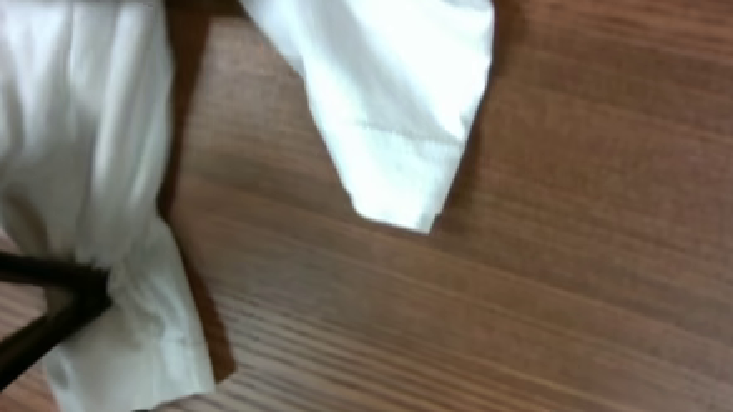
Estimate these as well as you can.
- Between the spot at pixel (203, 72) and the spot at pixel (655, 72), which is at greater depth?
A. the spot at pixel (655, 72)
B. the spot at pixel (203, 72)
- B
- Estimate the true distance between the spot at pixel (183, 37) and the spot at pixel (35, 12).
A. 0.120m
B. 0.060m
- B
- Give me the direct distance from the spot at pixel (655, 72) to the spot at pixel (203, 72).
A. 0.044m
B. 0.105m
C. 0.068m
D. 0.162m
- D
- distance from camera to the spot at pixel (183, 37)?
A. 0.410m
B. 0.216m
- B
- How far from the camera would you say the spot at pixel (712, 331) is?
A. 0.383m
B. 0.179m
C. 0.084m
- B
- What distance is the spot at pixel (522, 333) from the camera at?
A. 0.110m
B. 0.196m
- B
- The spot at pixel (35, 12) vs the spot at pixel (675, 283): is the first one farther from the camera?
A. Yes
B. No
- A
